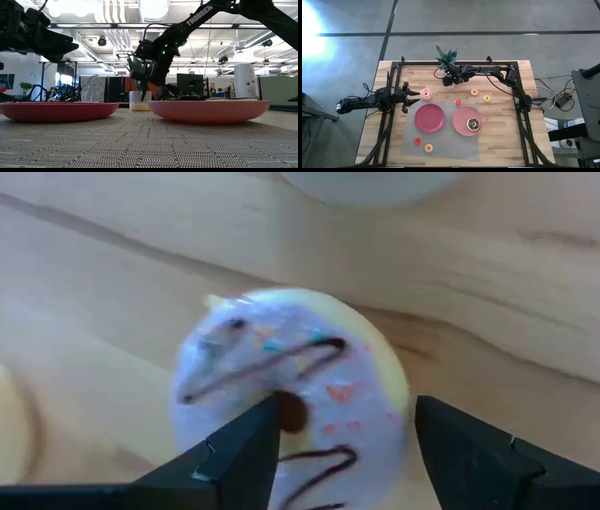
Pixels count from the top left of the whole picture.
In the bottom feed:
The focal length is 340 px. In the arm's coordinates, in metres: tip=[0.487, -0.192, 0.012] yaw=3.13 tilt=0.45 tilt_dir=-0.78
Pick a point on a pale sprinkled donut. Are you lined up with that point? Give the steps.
Pale sprinkled donut: pixel (289, 406)
Going straight down, the gripper lands at: (355, 415)
Offset right in the picture: about -0.020 m
Offset up in the picture: about 0.003 m
Picture right, in the arm's axes = (cos(yaw), sin(yaw)) = (cos(3.13), sin(3.13)) = (-1.000, 0.012)
Picture up, in the arm's axes = (-sin(yaw), cos(yaw)) = (-0.012, -1.000)
Move = offset right * picture right + offset up * picture up = -0.020 * (-1.000, 0.012) + 0.003 * (-0.012, -1.000) = (0.020, -0.003) m
New position = tip + move = (0.487, -0.192) + (0.020, -0.003) = (0.507, -0.195) m
Distance to move = sqrt(0.020^2 + (-0.003)^2) = 0.02022 m
Lined up (within 0.02 m)? 0.02022 >= 0.02, so no
